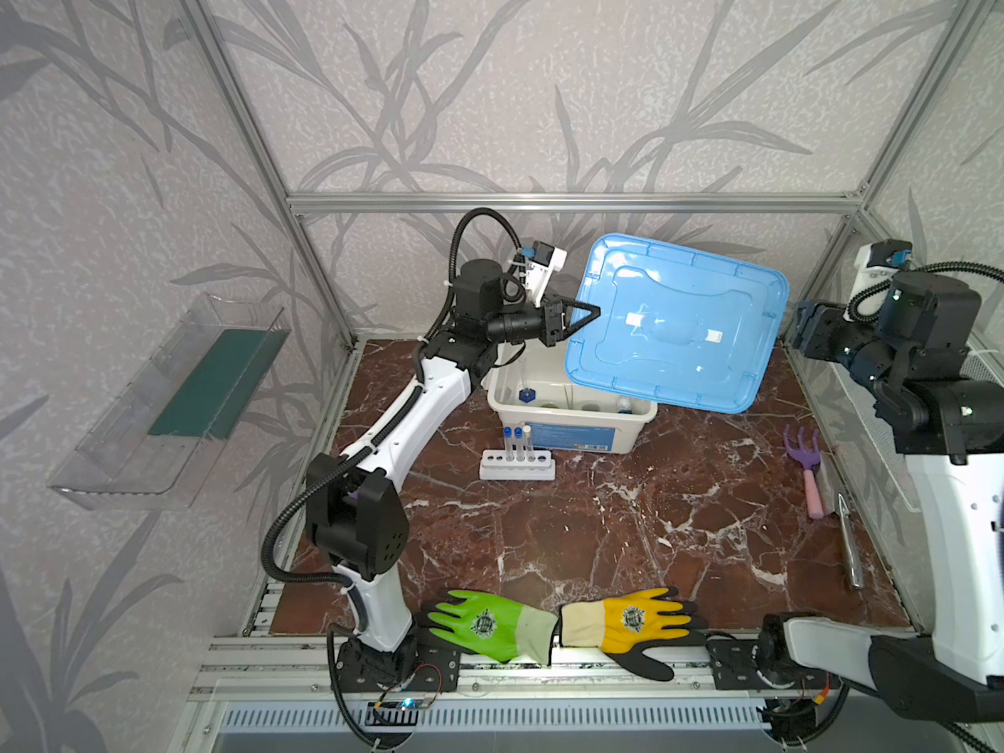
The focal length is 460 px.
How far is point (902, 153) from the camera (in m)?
0.88
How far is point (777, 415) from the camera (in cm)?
108.6
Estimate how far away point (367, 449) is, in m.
0.50
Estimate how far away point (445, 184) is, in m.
0.96
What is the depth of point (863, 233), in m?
0.96
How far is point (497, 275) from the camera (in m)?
0.62
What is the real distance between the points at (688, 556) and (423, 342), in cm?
63.2
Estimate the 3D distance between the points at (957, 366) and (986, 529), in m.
0.15
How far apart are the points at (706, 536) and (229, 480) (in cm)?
90.1
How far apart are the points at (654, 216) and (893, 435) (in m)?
0.73
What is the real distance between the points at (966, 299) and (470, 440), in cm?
86.6
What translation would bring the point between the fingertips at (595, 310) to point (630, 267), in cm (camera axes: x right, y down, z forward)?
5.2, -6.5, -1.5
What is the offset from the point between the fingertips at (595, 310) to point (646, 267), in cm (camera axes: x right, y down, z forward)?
7.8, -6.6, -1.4
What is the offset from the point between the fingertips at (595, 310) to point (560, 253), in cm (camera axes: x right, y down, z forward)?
-5.7, -7.6, -5.9
